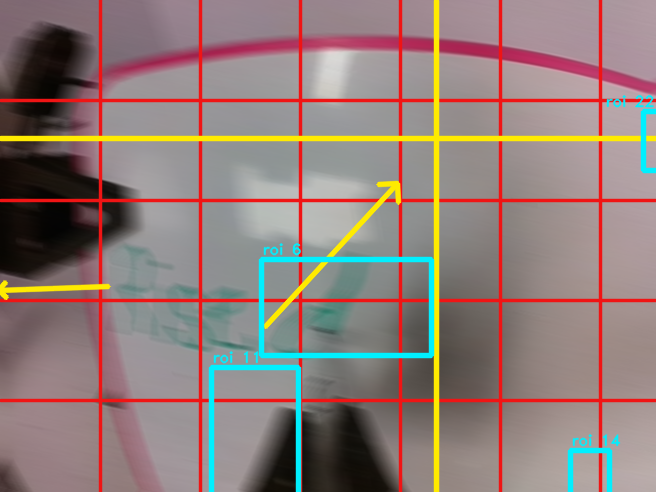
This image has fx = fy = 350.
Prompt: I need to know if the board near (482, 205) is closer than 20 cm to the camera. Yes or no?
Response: Yes.

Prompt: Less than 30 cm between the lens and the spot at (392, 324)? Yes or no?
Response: Yes.

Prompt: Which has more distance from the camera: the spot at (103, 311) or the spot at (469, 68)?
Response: The spot at (103, 311).

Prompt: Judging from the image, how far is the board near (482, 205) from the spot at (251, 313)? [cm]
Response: 10 cm.

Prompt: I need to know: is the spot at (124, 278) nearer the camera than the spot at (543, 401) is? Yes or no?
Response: No.

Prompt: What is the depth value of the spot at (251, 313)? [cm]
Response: 15 cm.

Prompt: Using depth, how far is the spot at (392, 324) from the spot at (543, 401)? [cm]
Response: 8 cm.

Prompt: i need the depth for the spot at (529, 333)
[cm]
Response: 12 cm.

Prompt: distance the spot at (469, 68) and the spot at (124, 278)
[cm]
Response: 18 cm.

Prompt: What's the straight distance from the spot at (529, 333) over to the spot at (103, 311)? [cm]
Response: 21 cm.

